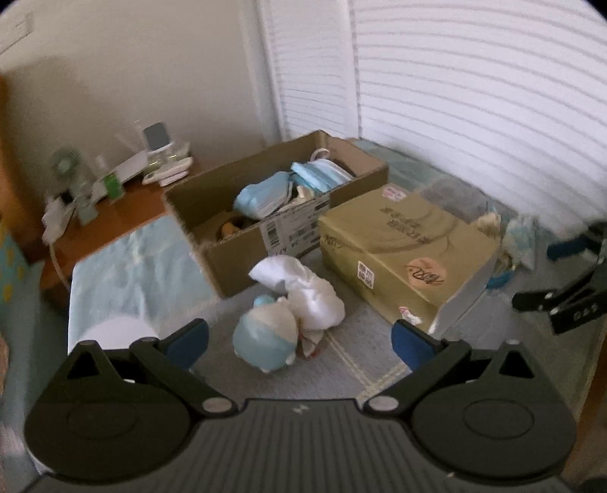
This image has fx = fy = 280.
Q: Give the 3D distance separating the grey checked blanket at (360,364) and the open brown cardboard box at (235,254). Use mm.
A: 137 mm.
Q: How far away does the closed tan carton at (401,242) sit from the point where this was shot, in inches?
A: 8.0 in.
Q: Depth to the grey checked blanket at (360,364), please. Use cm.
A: 20.1 cm.
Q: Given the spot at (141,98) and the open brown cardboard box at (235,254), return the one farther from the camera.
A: The spot at (141,98).
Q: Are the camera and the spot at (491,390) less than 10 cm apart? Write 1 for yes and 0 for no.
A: 1
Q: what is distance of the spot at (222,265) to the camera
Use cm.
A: 23.7 cm.
